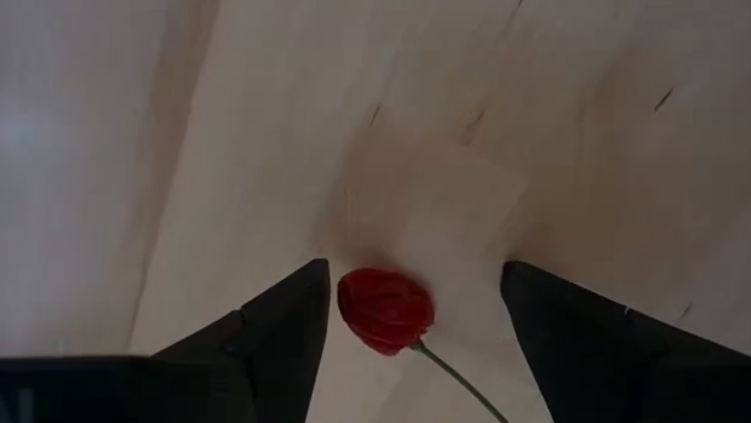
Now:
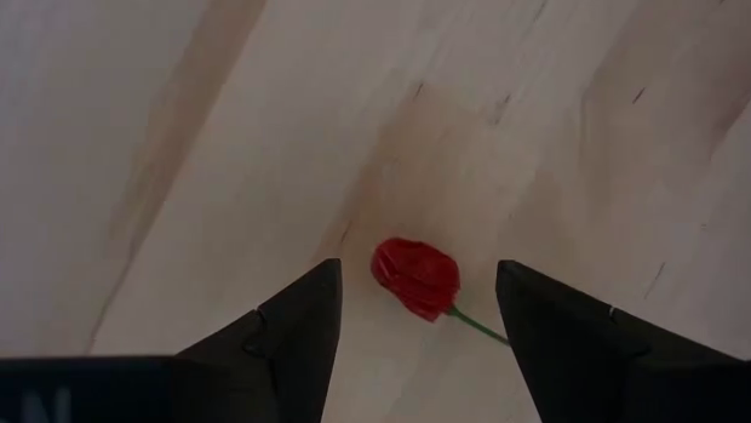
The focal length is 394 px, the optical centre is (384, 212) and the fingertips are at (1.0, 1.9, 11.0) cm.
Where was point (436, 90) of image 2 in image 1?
[396, 112]
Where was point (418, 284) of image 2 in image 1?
[381, 323]
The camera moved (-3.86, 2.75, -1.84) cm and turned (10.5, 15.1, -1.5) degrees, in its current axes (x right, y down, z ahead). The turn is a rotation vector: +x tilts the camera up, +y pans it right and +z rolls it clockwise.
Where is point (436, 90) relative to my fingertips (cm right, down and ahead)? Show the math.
Match in image 1: (396, 112)
Lens distortion: small
Corrected for the turn = (396, 112) rotated by (-10.5, -15.1, 1.5) degrees = (293, 184)
Shift in x = 293 - 436 = -143 px
Pixels from centre = 293 - 384 = -91 px
Depth = (focal length * move right - pixels from centre * move ahead) / shift = (394 * (-3.86) - (-91) * (-1.84)) / (-143) = (-1520.84 - 167.44) / (-143) = -1688.28 / (-143) = 11.8 cm
Right of the camera = (x - centre x) * depth / focal length = (436 - 384) * 11.8 / 394 = 1.6 cm
Down from the camera = (y - centre y) * depth / focal length = (90 - 212) * 11.8 / 394 = -3.7 cm
From the fingertips = (right, down, depth) - fingertips = (1.6, -3.7, 11.8) - (1.0, 1.9, 11.0) = (0.6, -5.6, 0.8) cm
Would closing now pinch that exact spot? no
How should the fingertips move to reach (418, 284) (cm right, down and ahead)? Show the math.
Match in image 1: (381, 323)
Lens distortion: small
Corrected for the turn = (381, 323) rotated by (-10.5, -15.1, 1.5) degrees = (266, 411)
Shift in x = 266 - 418 = -152 px
Pixels from centre = 266 - 384 = -118 px
Depth = (focal length * move right - pixels from centre * move ahead) / shift = (394 * (-3.86) - (-118) * (-1.84)) / (-152) = (-1520.84 - 217.12) / (-152) = -1737.96 / (-152) = 11.4 cm
Right of the camera = (x - centre x) * depth / focal length = (418 - 384) * 11.4 / 394 = 1.0 cm
Down from the camera = (y - centre y) * depth / focal length = (284 - 212) * 11.4 / 394 = 2.1 cm
From the fingertips = (right, down, depth) - fingertips = (1.0, 2.1, 11.4) - (1.0, 1.9, 11.0) = (0.0, 0.2, 0.4) cm
Would closing now pinch that exact spot? yes
